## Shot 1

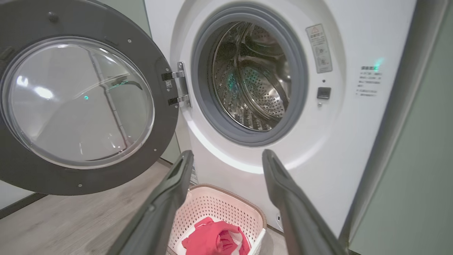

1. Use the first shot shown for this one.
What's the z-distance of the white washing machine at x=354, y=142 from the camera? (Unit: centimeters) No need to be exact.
33
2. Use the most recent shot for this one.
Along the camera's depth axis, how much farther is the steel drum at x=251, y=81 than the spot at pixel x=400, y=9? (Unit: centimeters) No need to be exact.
60
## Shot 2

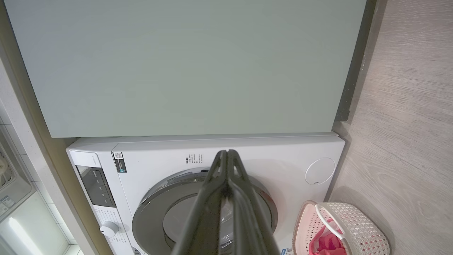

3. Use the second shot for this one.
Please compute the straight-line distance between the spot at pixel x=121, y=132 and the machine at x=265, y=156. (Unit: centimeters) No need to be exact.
42
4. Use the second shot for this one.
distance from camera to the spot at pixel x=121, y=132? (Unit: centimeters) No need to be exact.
46
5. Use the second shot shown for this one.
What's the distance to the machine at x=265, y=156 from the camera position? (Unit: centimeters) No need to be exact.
54
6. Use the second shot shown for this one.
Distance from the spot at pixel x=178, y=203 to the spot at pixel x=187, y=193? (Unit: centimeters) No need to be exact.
6
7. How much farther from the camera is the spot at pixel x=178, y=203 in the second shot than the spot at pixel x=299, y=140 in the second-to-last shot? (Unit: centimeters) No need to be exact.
15
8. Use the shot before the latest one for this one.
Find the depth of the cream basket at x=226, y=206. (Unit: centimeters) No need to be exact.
62
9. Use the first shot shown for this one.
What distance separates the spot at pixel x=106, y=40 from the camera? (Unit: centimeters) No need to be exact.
39
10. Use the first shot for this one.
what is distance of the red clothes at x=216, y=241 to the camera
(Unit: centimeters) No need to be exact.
39
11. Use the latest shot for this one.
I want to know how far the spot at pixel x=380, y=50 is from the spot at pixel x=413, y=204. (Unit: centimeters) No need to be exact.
42
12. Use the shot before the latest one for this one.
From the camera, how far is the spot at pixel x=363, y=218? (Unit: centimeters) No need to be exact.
40
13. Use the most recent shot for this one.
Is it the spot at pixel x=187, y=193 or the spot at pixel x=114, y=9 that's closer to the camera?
spot at pixel x=114, y=9
